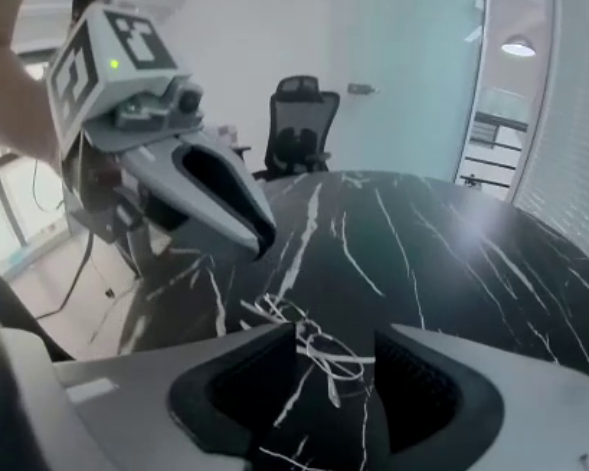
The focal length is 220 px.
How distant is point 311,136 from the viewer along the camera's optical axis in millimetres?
1414

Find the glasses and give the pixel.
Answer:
(313, 346)

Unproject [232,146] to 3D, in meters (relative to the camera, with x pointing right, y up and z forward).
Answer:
(-0.442, 0.604, 1.440)

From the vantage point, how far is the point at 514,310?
0.179 metres

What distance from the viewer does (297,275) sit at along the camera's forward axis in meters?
0.283

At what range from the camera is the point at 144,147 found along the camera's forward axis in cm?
12.2

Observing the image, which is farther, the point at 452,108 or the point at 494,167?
the point at 494,167

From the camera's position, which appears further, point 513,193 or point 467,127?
point 467,127

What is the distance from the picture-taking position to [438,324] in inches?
7.66

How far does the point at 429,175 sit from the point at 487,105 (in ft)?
2.904

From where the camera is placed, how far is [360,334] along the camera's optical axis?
0.669ft

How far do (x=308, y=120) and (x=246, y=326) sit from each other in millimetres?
1470

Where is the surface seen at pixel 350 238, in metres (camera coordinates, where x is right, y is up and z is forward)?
(0.089, -0.005, 0.341)

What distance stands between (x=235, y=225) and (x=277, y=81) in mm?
1854

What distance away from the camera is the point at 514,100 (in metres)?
1.149

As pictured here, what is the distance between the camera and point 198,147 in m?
0.157

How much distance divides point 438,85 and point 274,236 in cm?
171.2
